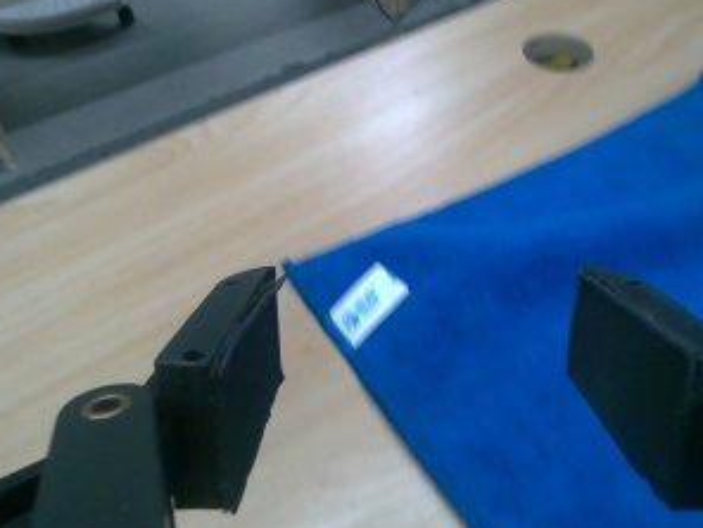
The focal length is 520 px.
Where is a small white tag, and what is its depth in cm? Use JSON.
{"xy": [371, 298], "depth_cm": 23.6}
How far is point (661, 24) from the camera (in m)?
0.377
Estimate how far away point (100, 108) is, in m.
1.344
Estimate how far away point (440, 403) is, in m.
0.208
